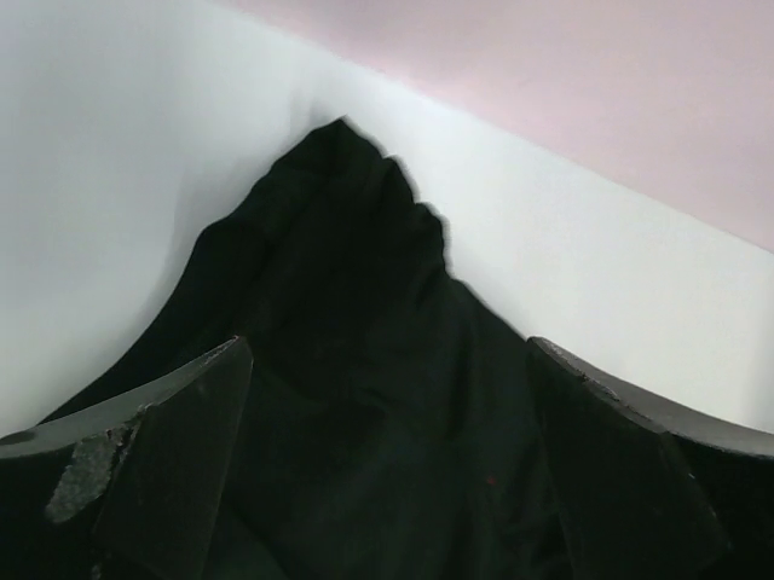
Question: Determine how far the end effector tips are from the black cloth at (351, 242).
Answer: 7.2 centimetres

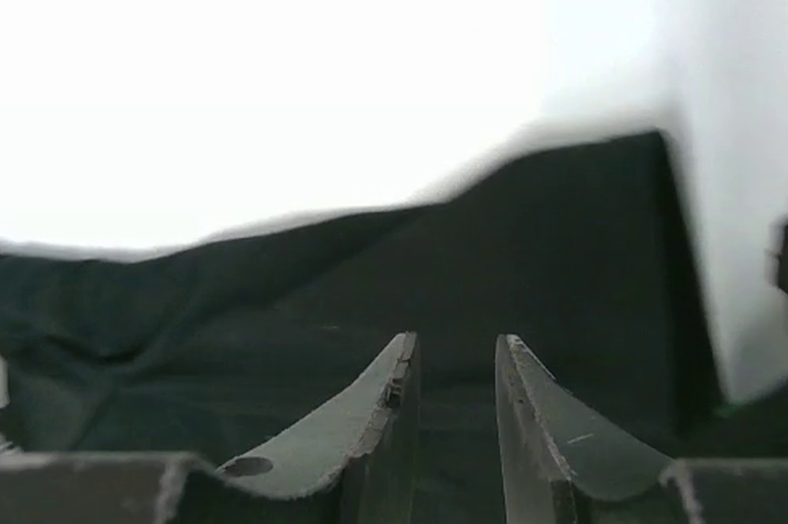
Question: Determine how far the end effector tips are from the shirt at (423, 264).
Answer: 14.7 centimetres

